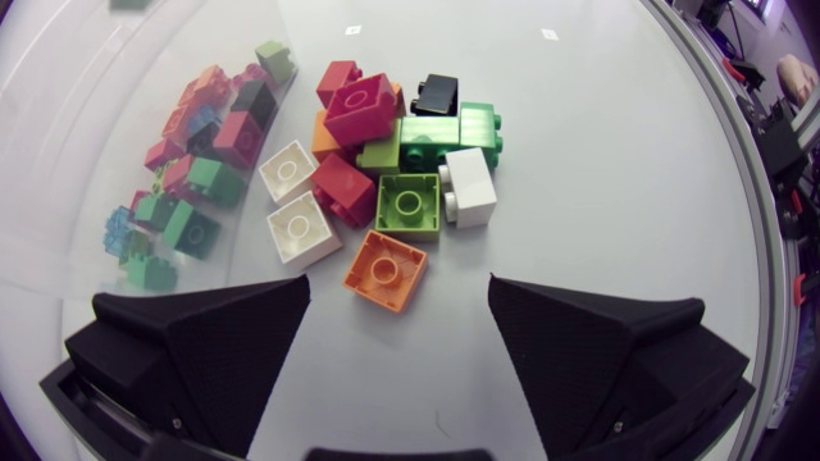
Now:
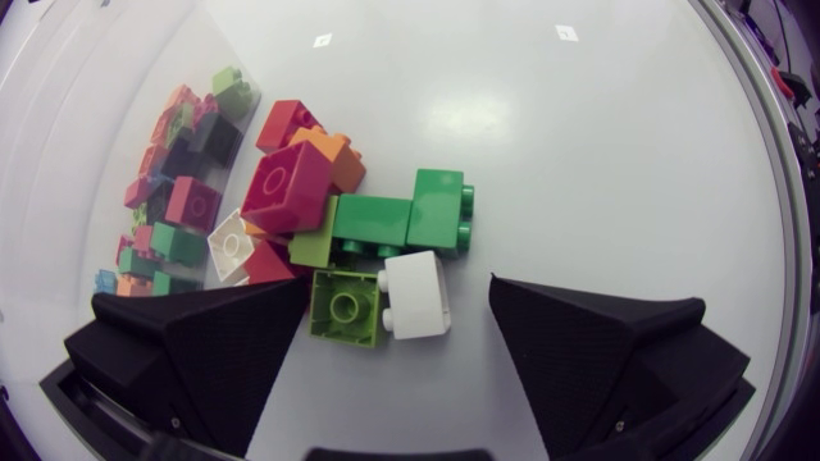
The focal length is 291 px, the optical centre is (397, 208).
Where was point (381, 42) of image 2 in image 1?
[406, 34]
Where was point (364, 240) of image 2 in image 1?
[427, 143]
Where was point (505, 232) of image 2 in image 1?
[520, 156]
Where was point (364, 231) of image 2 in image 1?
[426, 136]
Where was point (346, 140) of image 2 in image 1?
[400, 87]
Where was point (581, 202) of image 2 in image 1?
[570, 139]
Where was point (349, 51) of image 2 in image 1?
[379, 39]
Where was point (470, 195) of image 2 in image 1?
[498, 121]
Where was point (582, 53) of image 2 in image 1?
[561, 47]
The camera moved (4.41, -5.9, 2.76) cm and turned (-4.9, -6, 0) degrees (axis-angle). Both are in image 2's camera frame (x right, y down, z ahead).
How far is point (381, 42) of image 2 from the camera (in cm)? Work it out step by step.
In image 1: (406, 34)
Lens distortion: too large to triangulate
Depth by eye ≈ 19.2 cm
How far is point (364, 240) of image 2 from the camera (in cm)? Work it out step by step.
In image 1: (427, 143)
Lens distortion: small
Corrected for the turn = (427, 143) rotated by (4.9, 6, 0) degrees = (459, 115)
Shift in y = 115 - 240 = -125 px
Pixels from centre = 115 - 208 = -93 px
Depth = (focal length * move down - pixels from centre * move ahead) / shift = (291 * (-5.9) - (-93) * 2.76) / (-125) = (-1716.9 - (-256.68)) / (-125) = -1460.22 / (-125) = 11.7 cm
